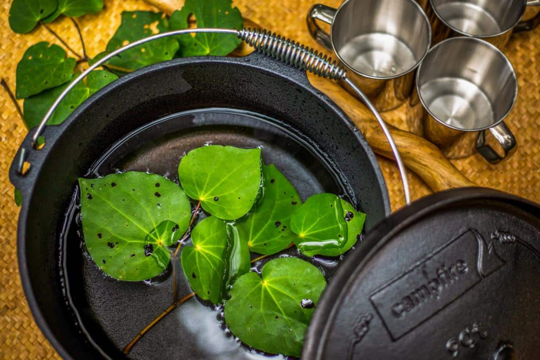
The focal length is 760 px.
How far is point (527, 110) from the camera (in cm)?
69.6
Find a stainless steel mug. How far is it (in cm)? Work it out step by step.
Pixel: (467, 97)
Edge pixels: (455, 37), (489, 162)
Apparent size = √((489 - 455)² + (162 - 37)²) = 130 px
Actual size ≈ 11.8 cm
Depth = focal length · actual size / apparent size = 760 · 11.8 / 130 = 69.0 cm
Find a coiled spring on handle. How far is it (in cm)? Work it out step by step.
Pixel: (292, 53)
Edge pixels: (239, 31), (345, 74)
Apparent size = √((345 - 239)² + (74 - 31)²) = 114 px
Actual size ≈ 8.4 cm
Depth = focal length · actual size / apparent size = 760 · 8.4 / 114 = 56.0 cm
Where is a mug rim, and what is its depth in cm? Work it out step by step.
Pixel: (499, 53)
Edge pixels: (417, 91), (516, 76)
Apparent size = √((516 - 417)² + (91 - 76)²) = 100 px
Actual size ≈ 8.9 cm
Depth = focal length · actual size / apparent size = 760 · 8.9 / 100 = 67.6 cm
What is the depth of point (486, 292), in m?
0.489
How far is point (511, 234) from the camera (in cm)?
50.3
